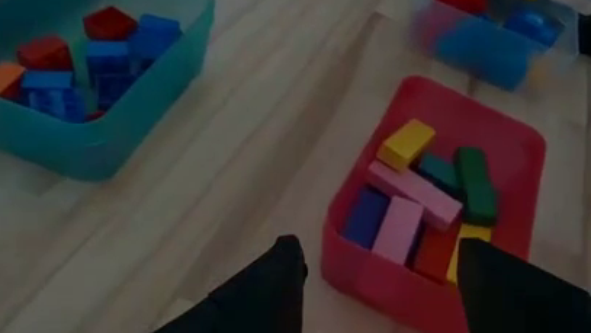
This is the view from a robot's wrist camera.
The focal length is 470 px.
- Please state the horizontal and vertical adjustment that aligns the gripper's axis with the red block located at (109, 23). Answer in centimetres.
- left 21.5 cm; up 4.5 cm
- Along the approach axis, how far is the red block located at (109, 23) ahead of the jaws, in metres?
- 0.332 m
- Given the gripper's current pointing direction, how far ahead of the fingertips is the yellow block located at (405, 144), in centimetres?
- 26.4 cm
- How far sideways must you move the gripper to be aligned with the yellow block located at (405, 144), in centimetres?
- right 3.9 cm
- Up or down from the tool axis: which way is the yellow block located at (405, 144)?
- down
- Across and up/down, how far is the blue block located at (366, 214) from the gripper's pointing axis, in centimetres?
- right 0.6 cm; down 8.6 cm
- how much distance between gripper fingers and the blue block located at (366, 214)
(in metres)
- 0.236 m
